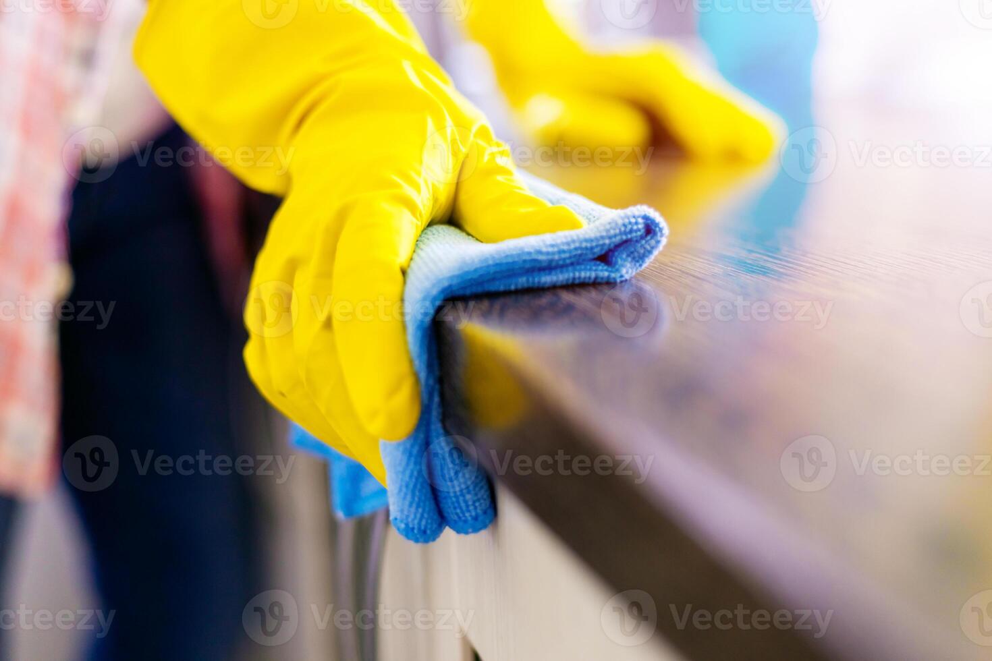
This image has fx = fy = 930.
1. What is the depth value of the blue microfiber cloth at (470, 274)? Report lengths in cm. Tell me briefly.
The blue microfiber cloth at (470, 274) lies at roughly 30.6 centimeters from the camera.
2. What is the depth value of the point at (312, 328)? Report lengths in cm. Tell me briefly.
The point at (312, 328) lies at roughly 35.2 centimeters from the camera.
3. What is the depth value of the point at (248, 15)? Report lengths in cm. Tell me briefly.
The point at (248, 15) lies at roughly 44.3 centimeters from the camera.
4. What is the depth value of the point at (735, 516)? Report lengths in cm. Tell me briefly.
The point at (735, 516) lies at roughly 19.8 centimeters from the camera.
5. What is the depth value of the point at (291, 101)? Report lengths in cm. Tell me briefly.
The point at (291, 101) lies at roughly 44.6 centimeters from the camera.
